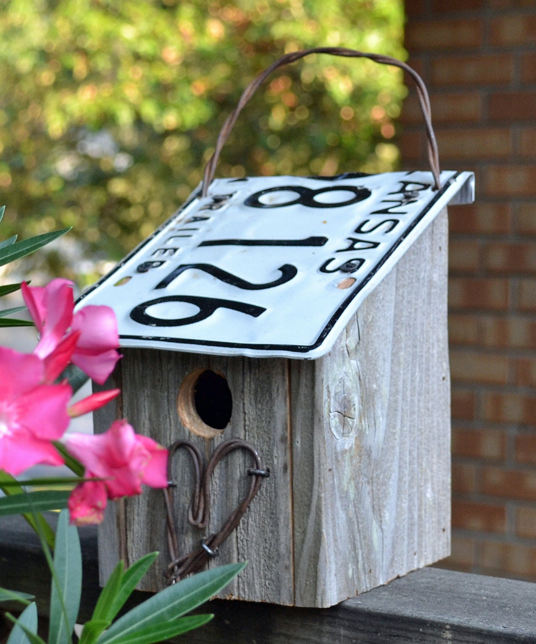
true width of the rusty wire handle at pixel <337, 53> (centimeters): 14
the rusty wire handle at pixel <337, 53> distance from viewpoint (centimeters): 86
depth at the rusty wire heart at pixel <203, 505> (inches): 31
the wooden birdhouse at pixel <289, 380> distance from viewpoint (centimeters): 76
